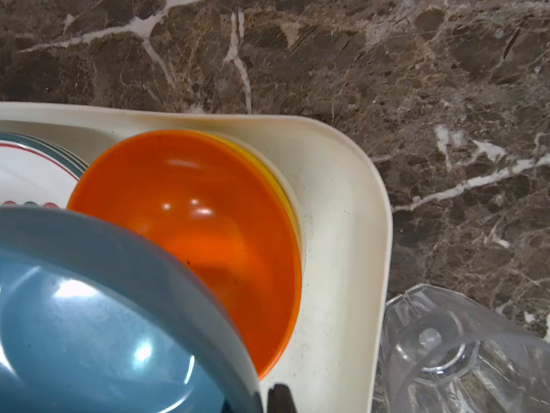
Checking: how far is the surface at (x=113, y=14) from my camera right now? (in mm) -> About 237 millimetres from the camera.
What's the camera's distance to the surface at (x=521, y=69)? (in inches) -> Around 8 inches.
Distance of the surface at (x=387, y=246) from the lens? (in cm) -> It's 15 centimetres away.
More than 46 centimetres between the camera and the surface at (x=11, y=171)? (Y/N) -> N.
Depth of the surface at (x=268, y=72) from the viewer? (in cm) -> That's 23 centimetres.
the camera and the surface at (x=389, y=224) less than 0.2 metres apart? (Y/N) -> Y.
